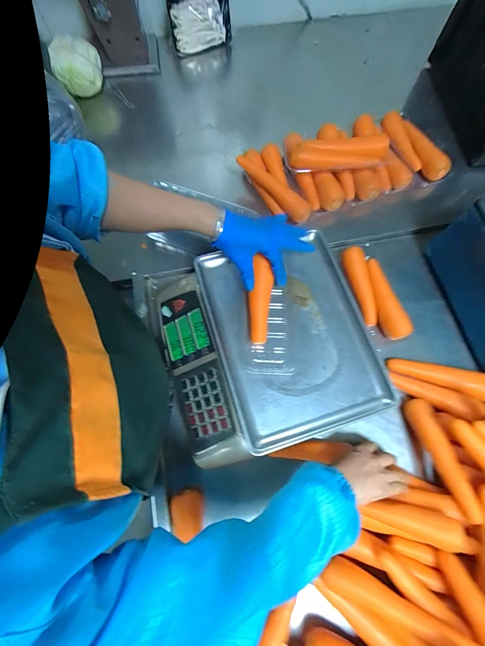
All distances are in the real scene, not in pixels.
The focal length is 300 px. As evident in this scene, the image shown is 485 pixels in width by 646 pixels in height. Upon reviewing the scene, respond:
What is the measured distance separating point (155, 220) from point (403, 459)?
58.0cm

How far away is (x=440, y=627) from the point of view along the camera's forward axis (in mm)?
380

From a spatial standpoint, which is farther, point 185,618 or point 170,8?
point 170,8

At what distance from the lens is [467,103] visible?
694mm

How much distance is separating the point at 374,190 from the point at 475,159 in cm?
27.8

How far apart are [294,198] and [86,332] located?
0.519 m

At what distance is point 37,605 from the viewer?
0.491ft

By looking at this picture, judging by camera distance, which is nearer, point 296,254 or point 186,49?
point 296,254

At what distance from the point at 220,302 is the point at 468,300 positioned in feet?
1.912

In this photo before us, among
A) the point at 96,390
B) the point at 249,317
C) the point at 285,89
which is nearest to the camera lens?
the point at 96,390

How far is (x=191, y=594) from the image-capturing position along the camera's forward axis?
221 millimetres

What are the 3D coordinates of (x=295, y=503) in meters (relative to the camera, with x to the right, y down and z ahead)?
(0.062, 0.214, 0.349)

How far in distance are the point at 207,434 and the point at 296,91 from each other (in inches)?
49.67

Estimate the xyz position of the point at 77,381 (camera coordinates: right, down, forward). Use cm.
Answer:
(-14.2, 5.0, 25.5)

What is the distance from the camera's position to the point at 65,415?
0.767ft

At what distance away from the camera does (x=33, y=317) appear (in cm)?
24.5

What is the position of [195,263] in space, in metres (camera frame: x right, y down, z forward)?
(-0.082, -0.104, 0.515)

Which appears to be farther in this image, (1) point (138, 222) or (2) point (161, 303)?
(2) point (161, 303)

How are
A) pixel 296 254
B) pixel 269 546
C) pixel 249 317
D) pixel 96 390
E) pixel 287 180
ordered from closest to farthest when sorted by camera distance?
pixel 96 390, pixel 269 546, pixel 249 317, pixel 296 254, pixel 287 180

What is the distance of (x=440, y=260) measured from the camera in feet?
2.259

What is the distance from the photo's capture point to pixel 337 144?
642 millimetres

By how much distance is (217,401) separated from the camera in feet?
1.611

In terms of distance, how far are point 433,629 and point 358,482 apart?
18.5 centimetres
